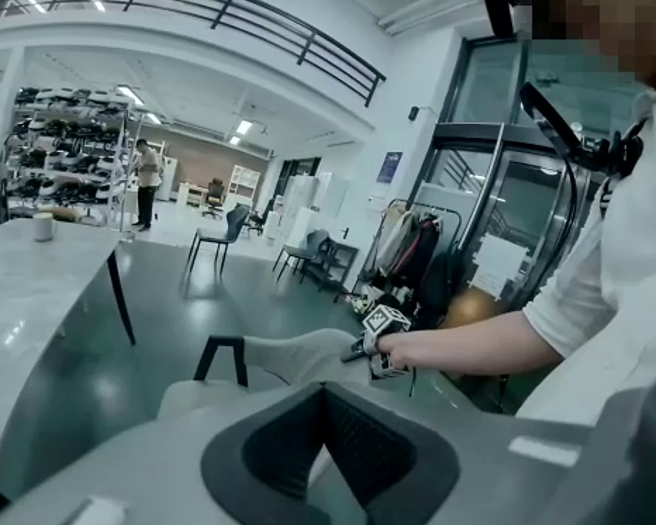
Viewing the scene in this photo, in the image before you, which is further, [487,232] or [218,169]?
[218,169]

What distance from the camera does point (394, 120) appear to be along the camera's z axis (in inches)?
105.96

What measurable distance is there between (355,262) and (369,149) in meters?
1.75

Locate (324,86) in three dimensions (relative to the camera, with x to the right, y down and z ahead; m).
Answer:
(-0.037, -2.391, 2.454)

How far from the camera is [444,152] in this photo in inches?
96.37

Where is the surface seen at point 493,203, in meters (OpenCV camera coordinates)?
(1.685, -0.630, 1.842)

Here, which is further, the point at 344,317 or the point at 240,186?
the point at 240,186

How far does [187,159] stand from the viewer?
14.783ft

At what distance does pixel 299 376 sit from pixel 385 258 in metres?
1.72

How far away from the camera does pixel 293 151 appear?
4.45 m

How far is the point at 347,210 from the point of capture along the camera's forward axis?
3292 mm

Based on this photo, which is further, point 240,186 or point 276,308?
point 240,186

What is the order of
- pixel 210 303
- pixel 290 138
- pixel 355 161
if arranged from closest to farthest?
pixel 210 303
pixel 355 161
pixel 290 138

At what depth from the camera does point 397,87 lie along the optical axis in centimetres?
270.1

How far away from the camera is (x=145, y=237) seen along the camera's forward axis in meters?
2.48

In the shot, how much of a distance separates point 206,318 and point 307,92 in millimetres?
2968

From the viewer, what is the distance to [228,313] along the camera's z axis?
172.2 centimetres

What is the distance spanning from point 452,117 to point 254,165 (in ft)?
14.07

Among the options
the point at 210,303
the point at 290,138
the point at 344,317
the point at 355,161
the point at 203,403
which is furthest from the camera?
the point at 290,138

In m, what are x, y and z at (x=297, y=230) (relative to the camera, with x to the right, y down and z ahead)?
(-0.504, -0.546, 3.516)

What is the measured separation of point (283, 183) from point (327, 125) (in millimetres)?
1902

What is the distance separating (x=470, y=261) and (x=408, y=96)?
7.958 feet

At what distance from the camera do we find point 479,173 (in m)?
2.05
